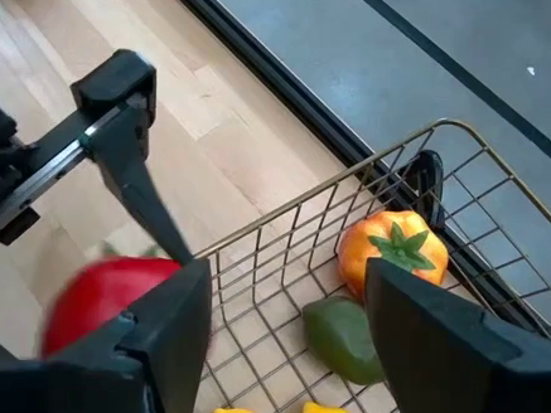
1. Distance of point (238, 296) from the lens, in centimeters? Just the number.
34.2
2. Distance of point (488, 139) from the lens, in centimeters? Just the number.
152.8
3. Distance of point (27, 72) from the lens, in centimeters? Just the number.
39.1
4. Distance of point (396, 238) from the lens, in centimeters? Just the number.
31.9
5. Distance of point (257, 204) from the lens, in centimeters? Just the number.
37.8
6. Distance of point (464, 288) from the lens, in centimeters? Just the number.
37.5
